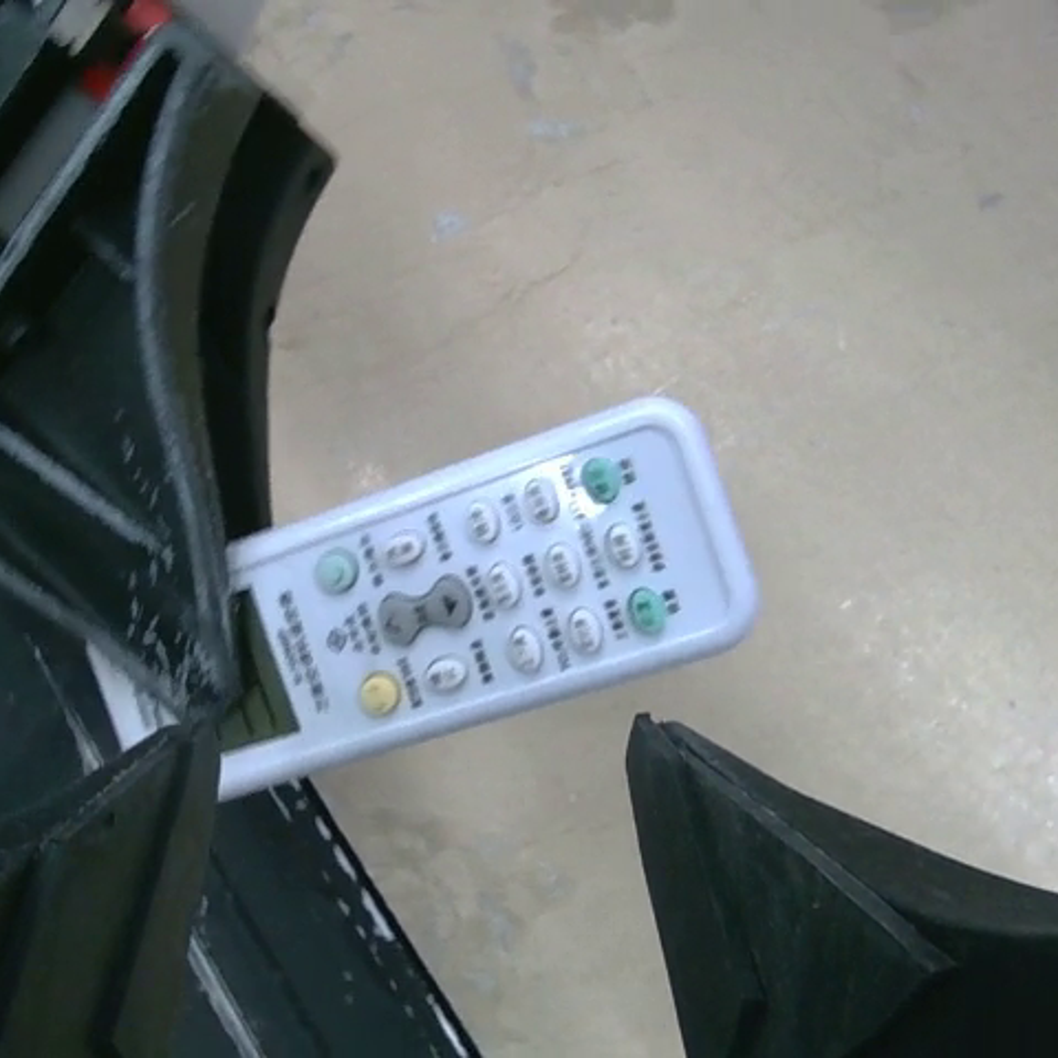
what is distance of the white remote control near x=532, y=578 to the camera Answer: 0.176m.
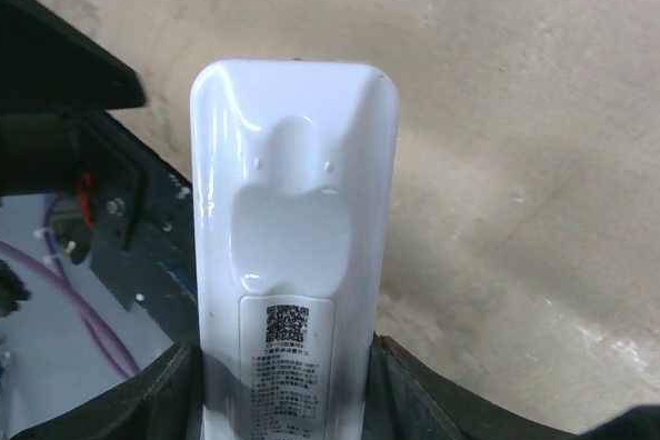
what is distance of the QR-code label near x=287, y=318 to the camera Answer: 0.123m.
